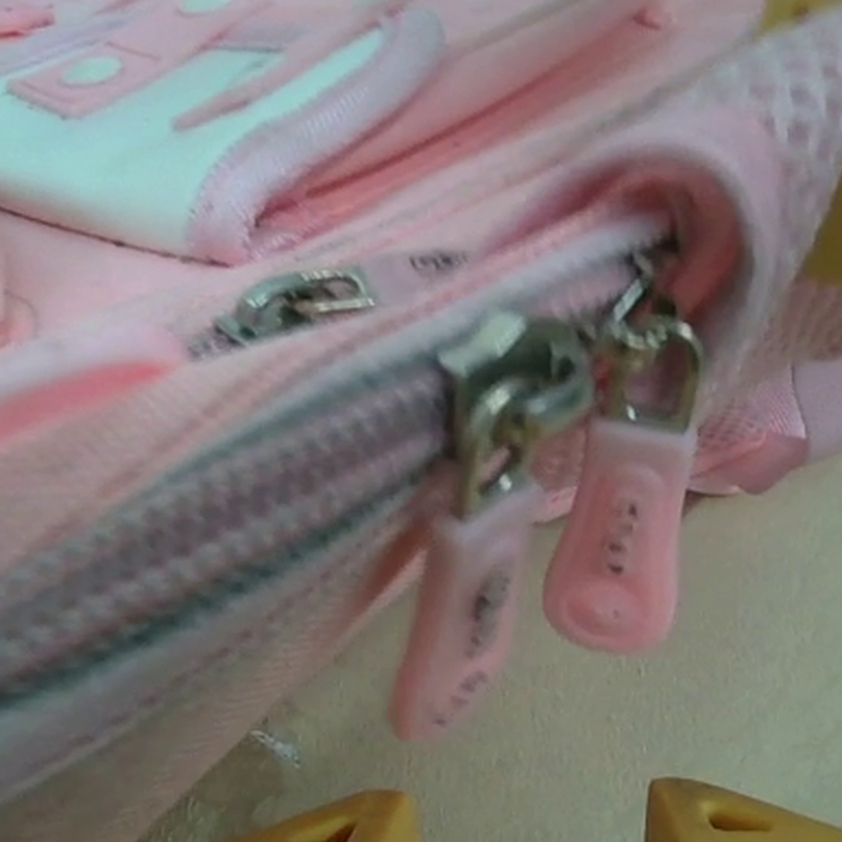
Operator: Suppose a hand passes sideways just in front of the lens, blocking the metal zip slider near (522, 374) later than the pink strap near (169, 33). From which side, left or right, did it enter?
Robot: left
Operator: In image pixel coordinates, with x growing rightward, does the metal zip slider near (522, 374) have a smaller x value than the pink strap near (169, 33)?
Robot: no
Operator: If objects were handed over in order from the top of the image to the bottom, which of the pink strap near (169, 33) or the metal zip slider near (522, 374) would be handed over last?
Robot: the metal zip slider
